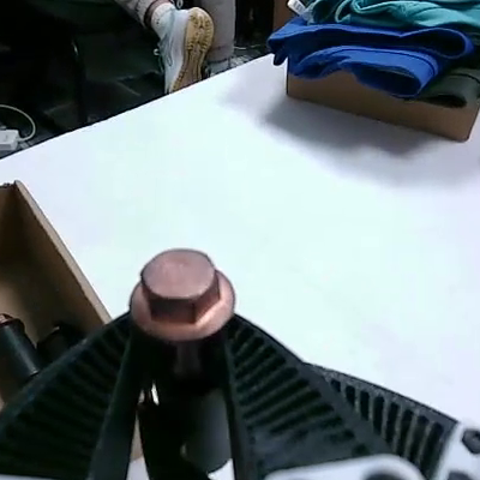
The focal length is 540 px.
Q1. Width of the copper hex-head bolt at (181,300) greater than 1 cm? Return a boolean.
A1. true

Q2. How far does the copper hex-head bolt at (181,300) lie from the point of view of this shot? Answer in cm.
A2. Somewhere near 10.9 cm.

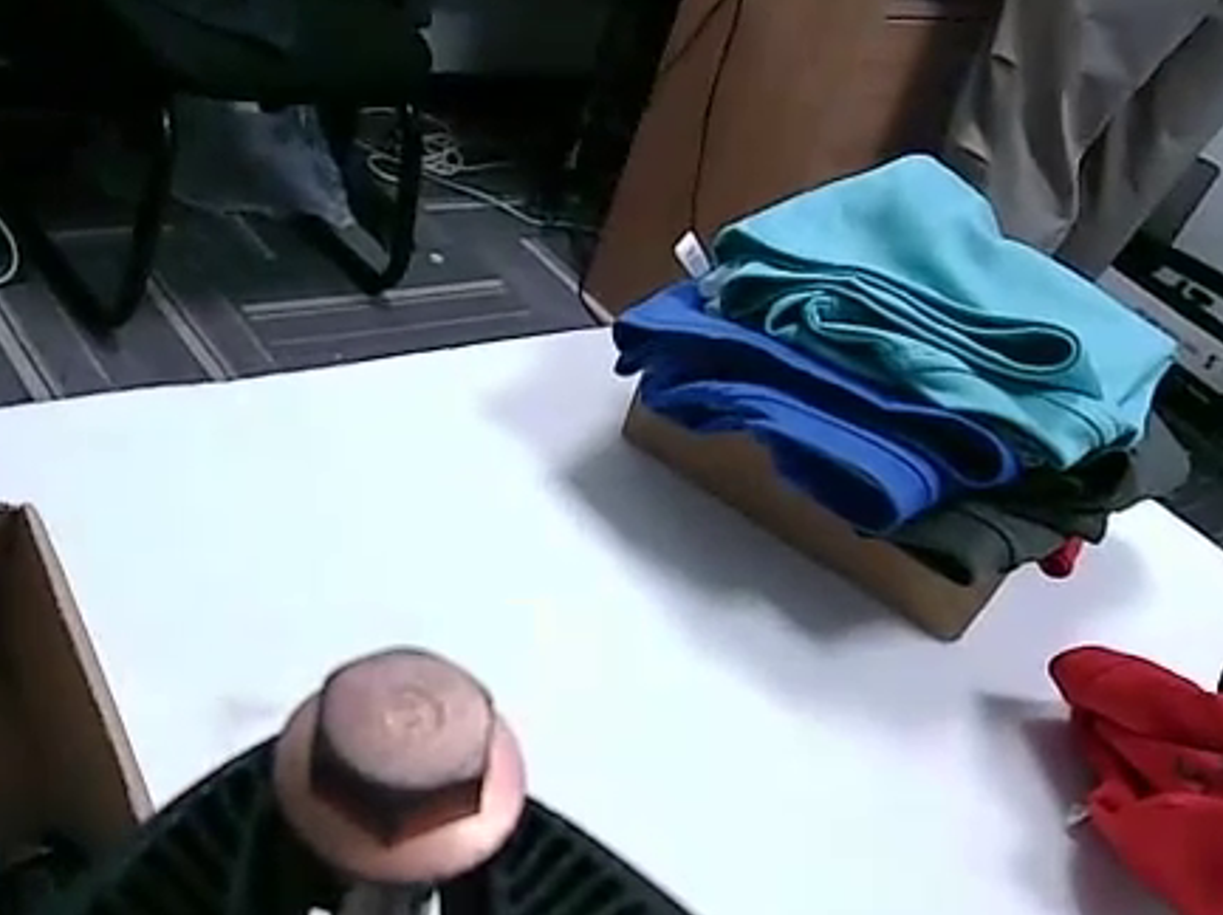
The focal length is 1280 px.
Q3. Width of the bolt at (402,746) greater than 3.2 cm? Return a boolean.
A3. false

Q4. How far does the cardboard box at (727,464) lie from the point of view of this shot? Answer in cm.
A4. Somewhere near 45.5 cm.

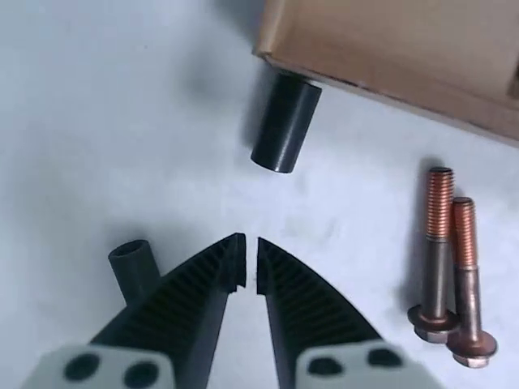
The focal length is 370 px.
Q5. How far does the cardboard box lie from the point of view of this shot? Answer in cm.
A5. Somewhere near 14.2 cm.

